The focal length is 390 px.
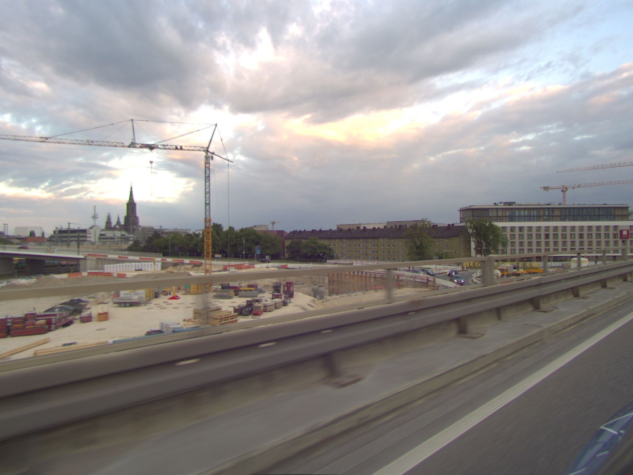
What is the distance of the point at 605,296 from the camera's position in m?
8.68

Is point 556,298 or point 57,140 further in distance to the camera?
point 57,140

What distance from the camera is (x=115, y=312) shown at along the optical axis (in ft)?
162

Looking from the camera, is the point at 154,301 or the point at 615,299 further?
the point at 154,301

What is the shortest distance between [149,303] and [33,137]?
162 ft

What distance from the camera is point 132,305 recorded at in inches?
2125

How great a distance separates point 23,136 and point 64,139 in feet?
25.9

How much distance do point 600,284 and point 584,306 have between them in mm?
3599

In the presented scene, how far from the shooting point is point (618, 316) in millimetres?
7506

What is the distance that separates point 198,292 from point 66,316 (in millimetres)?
20771

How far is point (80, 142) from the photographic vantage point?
254ft

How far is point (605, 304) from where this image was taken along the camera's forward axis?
8.12m

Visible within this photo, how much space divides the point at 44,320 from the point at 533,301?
1974 inches

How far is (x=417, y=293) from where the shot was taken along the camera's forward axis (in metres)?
76.5

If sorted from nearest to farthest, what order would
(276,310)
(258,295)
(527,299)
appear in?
(527,299) < (276,310) < (258,295)

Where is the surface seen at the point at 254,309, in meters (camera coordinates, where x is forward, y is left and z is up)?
(47.64, 7.55, -8.43)

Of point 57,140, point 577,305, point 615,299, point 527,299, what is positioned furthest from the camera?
point 57,140

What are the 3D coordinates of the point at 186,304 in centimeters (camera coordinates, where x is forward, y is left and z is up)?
(5523, 1859, -914)

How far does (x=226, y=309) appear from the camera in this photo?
4453cm

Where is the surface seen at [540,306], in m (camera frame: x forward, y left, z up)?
(7.30, -4.02, -1.19)

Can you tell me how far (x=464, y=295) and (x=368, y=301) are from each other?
17.0 meters

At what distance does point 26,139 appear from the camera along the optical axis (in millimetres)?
75998

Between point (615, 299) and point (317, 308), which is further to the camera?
point (317, 308)
